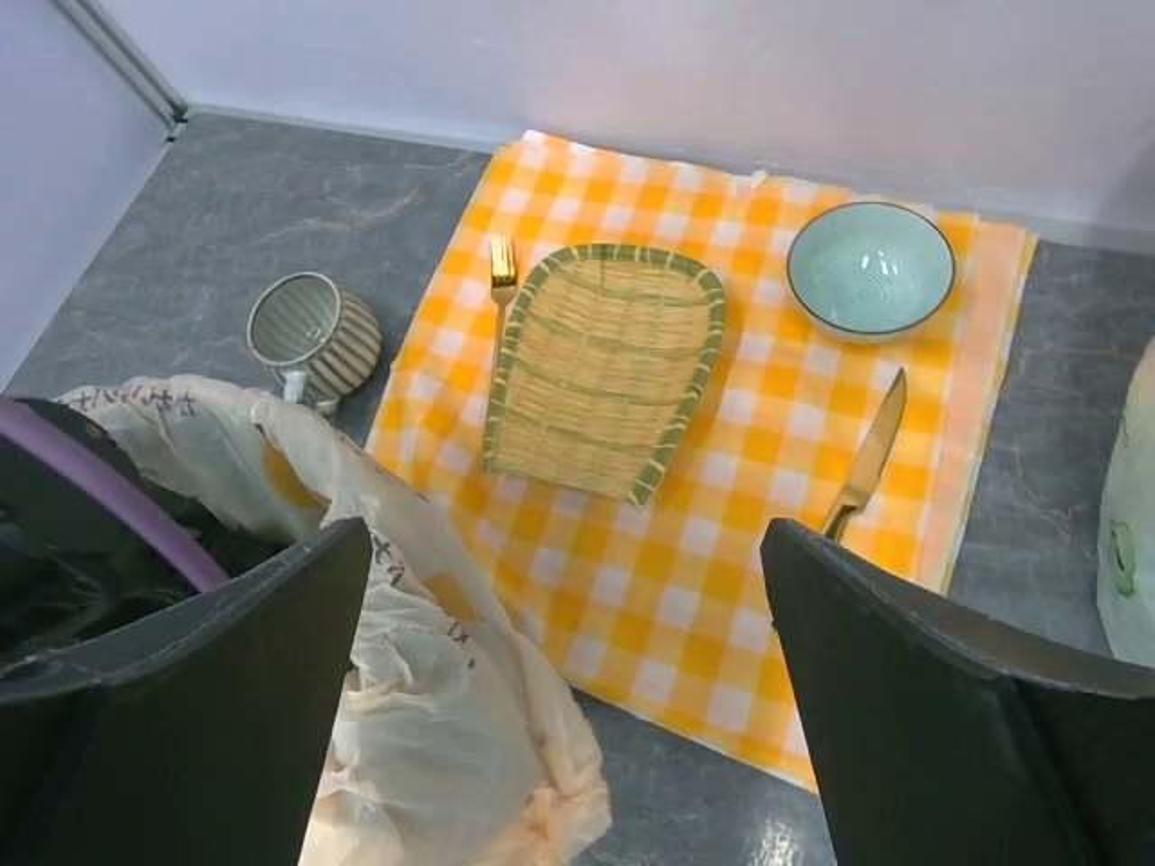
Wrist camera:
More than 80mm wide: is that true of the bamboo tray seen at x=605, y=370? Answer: yes
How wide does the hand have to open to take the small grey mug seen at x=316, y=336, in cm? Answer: about 11.1cm
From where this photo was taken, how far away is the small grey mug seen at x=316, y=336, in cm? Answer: about 60.7cm
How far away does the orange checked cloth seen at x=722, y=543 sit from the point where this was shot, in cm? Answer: about 49.9cm
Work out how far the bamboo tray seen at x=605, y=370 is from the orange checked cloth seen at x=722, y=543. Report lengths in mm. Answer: about 166mm
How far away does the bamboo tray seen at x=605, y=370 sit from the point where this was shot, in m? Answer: about 0.566m
